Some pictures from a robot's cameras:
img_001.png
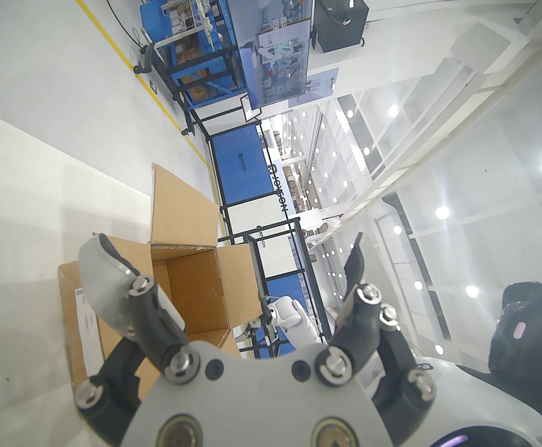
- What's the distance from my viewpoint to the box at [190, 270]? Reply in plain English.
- That's 0.57 m.
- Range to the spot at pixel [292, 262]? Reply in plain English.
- 3.27 m.
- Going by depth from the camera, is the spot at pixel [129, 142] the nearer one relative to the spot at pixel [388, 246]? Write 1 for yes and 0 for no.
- 1
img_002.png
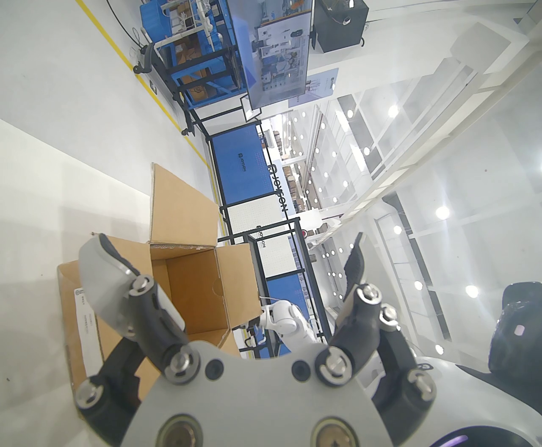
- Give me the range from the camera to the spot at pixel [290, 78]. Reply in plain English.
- It's roughly 2.38 m from the lens.
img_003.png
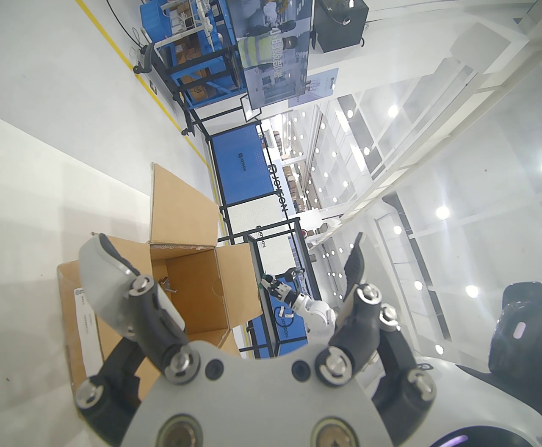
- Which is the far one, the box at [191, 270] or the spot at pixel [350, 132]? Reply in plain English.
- It would be the spot at pixel [350, 132].
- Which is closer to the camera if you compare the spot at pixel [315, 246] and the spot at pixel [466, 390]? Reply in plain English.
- The spot at pixel [466, 390] sits closer.
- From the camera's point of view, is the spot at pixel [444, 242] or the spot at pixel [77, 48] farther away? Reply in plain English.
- The spot at pixel [444, 242] is further.
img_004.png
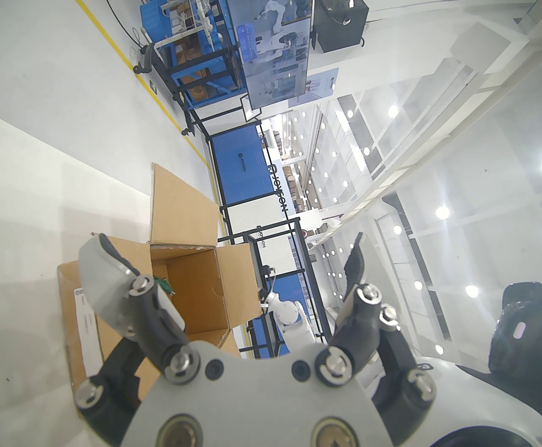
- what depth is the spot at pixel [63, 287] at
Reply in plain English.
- About 0.28 m.
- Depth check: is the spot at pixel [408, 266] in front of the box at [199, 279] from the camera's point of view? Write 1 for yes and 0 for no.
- 0
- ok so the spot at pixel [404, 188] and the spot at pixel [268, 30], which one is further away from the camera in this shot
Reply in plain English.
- The farther one is the spot at pixel [404, 188].
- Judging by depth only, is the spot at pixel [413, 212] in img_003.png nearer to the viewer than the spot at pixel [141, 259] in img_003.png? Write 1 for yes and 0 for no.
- 0
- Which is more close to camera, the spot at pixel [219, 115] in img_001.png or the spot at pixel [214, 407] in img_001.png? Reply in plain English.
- The spot at pixel [214, 407] in img_001.png is closest.
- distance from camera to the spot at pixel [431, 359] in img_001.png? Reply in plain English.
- Looks like 0.43 m.
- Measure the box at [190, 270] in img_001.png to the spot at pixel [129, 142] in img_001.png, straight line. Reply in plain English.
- Close to 1.48 m.
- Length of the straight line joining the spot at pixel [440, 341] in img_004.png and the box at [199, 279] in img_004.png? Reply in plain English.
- ~6.00 m
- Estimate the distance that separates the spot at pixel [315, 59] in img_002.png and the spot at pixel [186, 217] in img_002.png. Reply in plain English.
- approx 3.76 m
